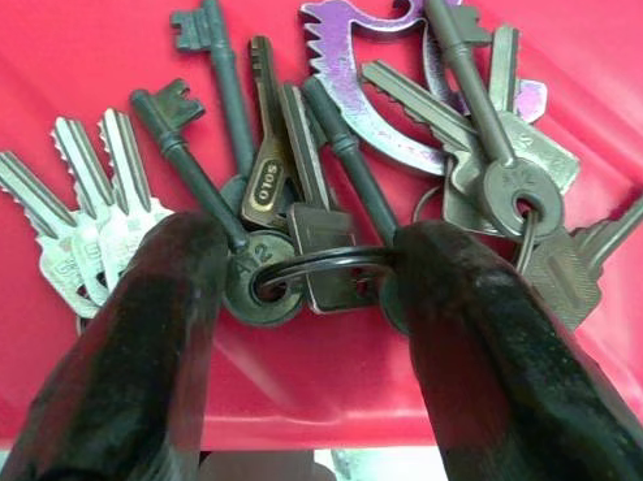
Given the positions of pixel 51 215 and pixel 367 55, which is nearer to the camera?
pixel 51 215

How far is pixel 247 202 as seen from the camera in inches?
4.73

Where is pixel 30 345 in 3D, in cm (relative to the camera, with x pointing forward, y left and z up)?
(11.4, 6.4, -2.3)

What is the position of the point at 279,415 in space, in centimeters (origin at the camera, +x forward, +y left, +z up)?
(11.5, 0.9, -3.7)

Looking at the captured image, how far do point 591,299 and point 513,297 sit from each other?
0.054m

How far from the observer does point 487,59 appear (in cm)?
13.7

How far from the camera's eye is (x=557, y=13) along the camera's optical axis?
0.146 m

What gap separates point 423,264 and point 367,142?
0.050 m

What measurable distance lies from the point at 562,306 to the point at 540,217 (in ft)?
0.062

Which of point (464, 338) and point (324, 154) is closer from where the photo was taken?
point (464, 338)

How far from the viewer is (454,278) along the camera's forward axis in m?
0.075

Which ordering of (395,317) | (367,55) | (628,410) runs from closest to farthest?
(628,410), (395,317), (367,55)

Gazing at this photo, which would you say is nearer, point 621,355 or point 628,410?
point 628,410

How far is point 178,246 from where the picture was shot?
0.266ft

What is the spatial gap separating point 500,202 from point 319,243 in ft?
0.133

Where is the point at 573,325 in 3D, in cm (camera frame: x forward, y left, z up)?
(11.1, -5.1, -1.7)

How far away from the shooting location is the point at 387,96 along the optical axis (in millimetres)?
133

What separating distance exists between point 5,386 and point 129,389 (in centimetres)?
7.5

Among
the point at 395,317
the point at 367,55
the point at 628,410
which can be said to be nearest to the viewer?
the point at 628,410

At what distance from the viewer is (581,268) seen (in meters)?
0.115

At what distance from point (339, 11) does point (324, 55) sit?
0.048ft

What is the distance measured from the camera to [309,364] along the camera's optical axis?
11.8 cm

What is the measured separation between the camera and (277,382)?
0.117 meters
